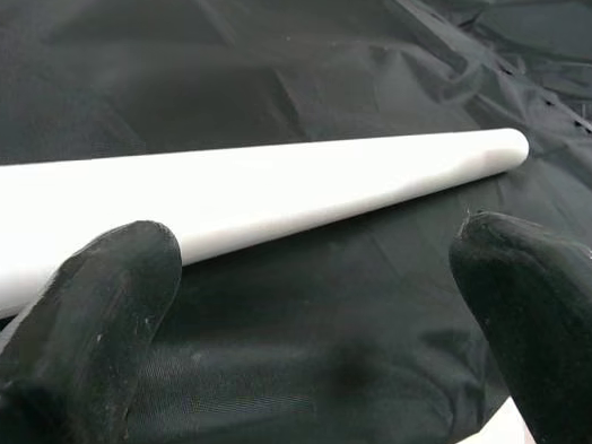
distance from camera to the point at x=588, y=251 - 7 centimeters
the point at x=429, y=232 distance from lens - 19 centimeters
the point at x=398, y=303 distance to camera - 15 centimeters
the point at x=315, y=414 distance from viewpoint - 12 centimeters
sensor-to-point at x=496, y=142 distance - 22 centimeters
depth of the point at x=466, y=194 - 22 centimeters
